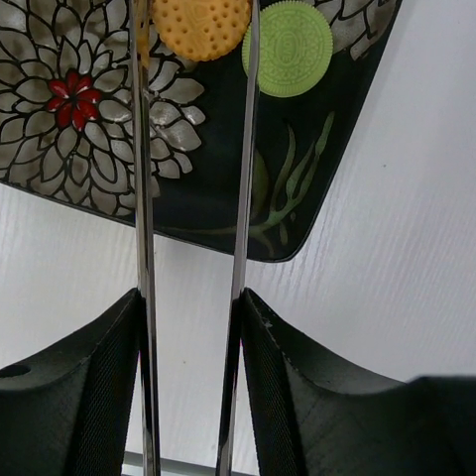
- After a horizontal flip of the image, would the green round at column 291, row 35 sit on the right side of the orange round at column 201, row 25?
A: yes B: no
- B: no
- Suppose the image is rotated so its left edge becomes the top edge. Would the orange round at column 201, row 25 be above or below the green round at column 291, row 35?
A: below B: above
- B: above
